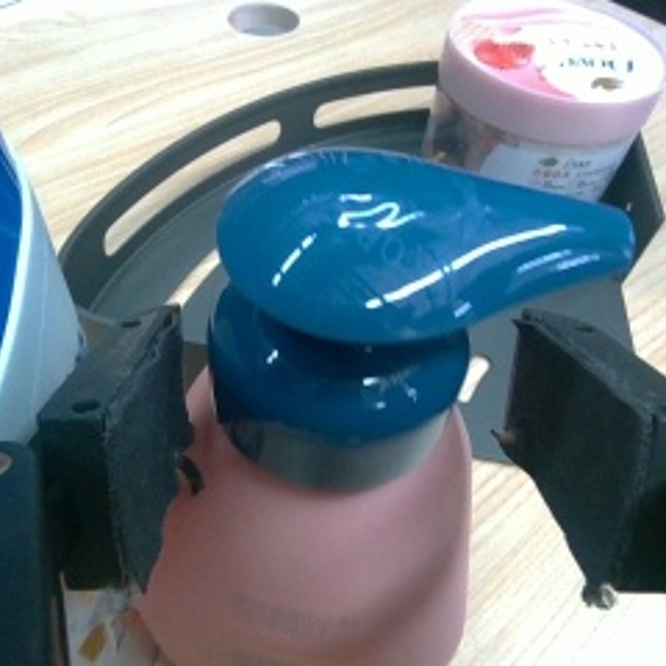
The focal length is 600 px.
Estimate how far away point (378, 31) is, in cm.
41.5
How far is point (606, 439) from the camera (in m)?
0.075
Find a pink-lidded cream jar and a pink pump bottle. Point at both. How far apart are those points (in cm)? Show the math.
Pink-lidded cream jar: pixel (553, 73), depth ≈ 24.6 cm
Pink pump bottle: pixel (381, 248), depth ≈ 6.9 cm
Gap across the image ≈ 13.7 cm
Depth gap = 24.6 − 6.9 = 17.7 cm
Straight-line distance = √(gap across the image² + depth gap²) = √(13.7² + 17.7²) = 22.4 cm
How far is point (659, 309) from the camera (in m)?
0.265
